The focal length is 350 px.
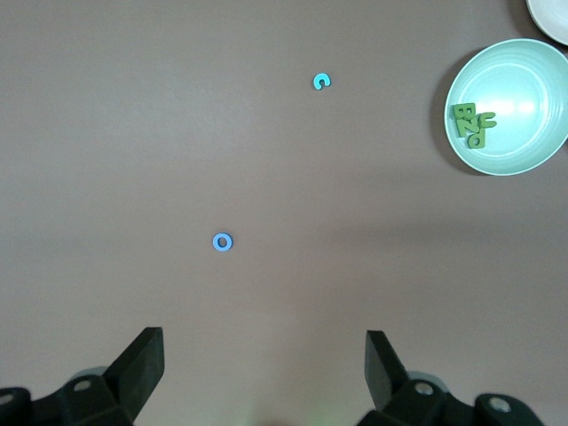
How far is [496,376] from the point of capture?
638 millimetres

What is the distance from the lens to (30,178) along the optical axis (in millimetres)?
588

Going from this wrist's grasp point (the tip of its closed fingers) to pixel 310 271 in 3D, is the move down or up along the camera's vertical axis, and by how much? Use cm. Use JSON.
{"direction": "down", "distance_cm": 3.3}

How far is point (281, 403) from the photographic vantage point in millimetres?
668

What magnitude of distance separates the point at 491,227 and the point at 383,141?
23.7 centimetres

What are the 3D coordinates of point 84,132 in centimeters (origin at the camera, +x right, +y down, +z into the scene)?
(-33.6, -14.0, 56.8)

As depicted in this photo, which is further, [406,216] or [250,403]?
[250,403]

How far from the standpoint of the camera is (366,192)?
574 mm

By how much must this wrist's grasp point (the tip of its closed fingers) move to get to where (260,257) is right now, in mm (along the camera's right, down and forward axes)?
(-36, 10, 441)

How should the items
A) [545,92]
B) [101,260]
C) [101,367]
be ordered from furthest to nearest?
[101,367] → [101,260] → [545,92]

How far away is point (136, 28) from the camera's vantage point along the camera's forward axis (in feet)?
1.743

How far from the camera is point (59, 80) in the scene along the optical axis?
0.551 m

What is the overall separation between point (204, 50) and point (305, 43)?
0.158 metres

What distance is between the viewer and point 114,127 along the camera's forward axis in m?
0.565

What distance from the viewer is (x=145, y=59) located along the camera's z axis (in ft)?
1.774

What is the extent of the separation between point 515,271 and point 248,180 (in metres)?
0.488

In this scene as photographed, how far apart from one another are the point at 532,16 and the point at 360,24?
0.240 m

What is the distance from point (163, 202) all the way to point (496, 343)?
2.129 ft

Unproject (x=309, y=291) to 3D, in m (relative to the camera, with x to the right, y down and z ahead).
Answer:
(0.040, 0.133, 0.615)

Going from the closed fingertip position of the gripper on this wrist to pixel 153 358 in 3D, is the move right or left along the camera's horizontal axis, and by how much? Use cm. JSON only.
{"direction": "left", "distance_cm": 4.4}

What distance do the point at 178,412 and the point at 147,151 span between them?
0.512m

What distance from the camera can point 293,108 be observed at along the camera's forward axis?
550mm

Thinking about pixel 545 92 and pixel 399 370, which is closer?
pixel 399 370

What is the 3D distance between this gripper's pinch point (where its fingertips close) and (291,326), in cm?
48.8

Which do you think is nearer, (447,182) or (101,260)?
(447,182)

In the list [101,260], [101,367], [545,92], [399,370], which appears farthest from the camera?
[101,367]

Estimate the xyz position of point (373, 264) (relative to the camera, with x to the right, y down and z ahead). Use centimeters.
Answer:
(15.1, 8.4, 60.0)
